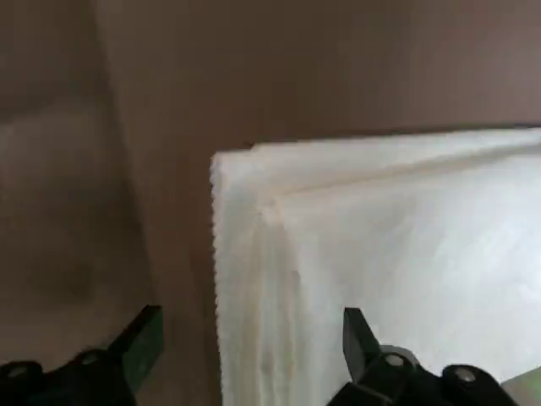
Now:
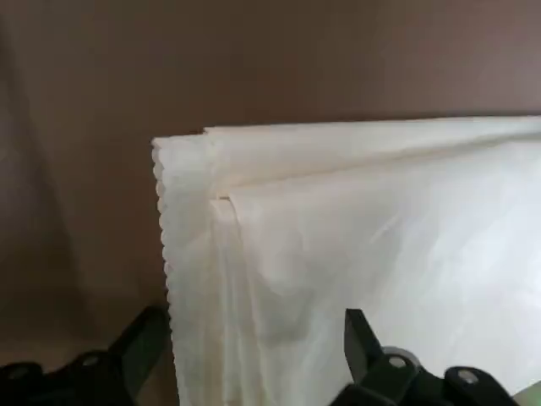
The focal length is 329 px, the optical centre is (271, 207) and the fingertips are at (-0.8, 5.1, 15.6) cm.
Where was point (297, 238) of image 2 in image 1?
[326, 239]
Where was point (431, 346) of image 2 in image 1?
[433, 335]
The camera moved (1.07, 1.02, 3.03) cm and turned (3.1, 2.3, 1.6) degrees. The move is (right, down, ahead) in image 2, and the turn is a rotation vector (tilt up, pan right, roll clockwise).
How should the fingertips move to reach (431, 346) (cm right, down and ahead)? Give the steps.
Same point in image 1: (433, 335)
Lens distortion: small
With the camera's turn undone = (433, 335) rotated by (-3.1, -2.3, -1.6) degrees = (424, 349)
Disparity in x = 424 - 431 = -7 px, too small to triangulate
Estimated depth ≈ 22.0 cm
Right of the camera = (x - centre x) * depth / focal length = (431 - 271) * 22.0 / 329 = 10.7 cm
Down from the camera = (y - centre y) * depth / focal length = (346 - 207) * 22.0 / 329 = 9.3 cm
From the fingertips = (right, down, depth) - fingertips = (10.7, 9.3, 22.0) - (-0.8, 5.1, 15.6) = (11.5, 4.2, 6.4) cm
Would closing now pinch that exact spot? no
